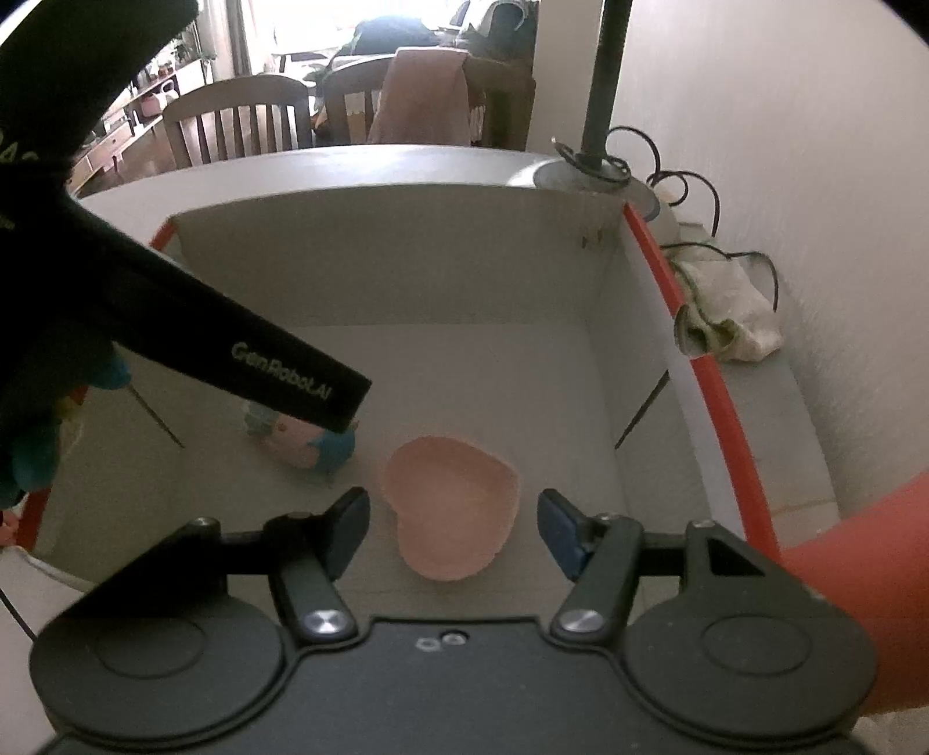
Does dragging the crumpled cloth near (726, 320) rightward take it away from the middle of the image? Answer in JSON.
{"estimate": "yes"}
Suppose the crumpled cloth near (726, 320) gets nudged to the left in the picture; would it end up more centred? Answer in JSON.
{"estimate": "yes"}
